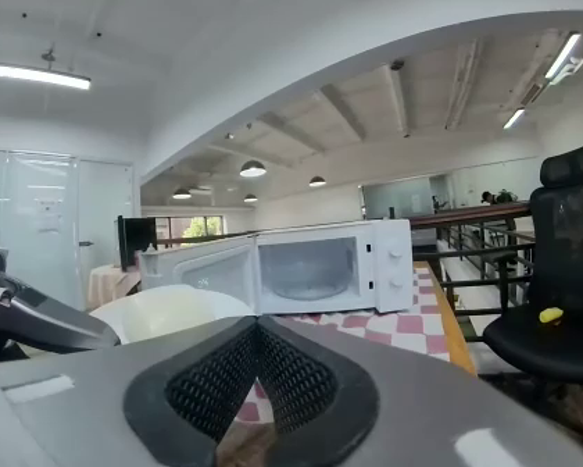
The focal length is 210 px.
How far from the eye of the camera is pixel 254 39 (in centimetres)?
161.9

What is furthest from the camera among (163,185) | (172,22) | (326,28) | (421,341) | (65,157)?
(163,185)

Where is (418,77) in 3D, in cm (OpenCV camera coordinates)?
(238.9, -267.9, 294.4)

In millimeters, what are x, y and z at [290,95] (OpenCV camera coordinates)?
(26, -1246, 1670)

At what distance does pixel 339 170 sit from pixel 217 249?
5792 mm

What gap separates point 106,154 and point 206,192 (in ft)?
9.359

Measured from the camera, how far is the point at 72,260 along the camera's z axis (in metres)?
2.186

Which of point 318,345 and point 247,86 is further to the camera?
point 247,86

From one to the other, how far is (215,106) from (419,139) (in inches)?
199.92

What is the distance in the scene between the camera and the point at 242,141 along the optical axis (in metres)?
4.565

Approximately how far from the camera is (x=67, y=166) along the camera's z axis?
203.6 cm

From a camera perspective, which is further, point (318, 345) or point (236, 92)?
point (236, 92)

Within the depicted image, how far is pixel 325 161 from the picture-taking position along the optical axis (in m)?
5.782

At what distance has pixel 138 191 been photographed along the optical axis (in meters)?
3.027

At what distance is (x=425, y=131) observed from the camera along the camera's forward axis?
4.637 m

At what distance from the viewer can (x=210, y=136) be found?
7.266 feet

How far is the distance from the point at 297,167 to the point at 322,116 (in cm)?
184.4

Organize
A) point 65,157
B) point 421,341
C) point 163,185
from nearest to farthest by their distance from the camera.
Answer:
1. point 421,341
2. point 65,157
3. point 163,185

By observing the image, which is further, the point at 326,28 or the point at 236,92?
the point at 236,92

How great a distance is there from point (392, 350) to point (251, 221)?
569.4cm

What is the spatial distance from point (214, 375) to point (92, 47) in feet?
12.513

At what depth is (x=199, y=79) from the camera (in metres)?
2.081

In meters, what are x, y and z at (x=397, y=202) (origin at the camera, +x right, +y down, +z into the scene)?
(2.784, -0.761, 5.262)
